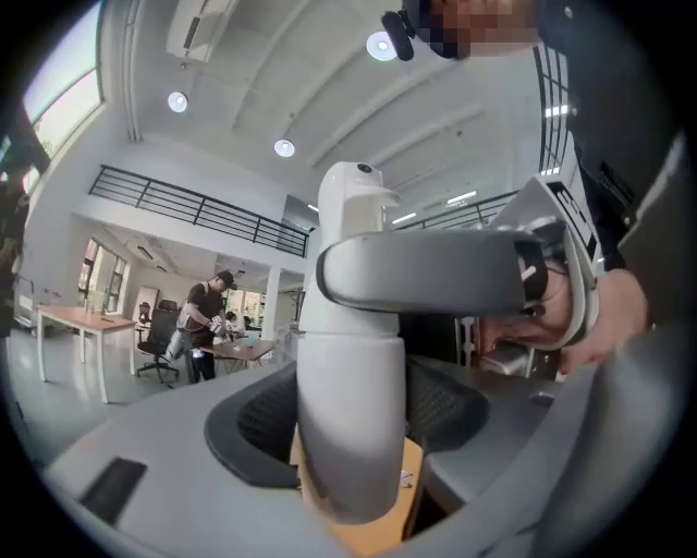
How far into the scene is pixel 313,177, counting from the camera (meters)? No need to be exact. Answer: Roughly 6.9 m.
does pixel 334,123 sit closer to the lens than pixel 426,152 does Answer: Yep.
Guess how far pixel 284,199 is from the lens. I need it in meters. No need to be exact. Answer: Roughly 6.2 m.
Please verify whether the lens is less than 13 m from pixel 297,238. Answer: Yep.
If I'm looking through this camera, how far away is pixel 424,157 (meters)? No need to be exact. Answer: Roughly 5.7 m.
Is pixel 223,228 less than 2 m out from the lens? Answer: Nope.
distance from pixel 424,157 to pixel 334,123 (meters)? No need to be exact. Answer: Roughly 3.8 m.
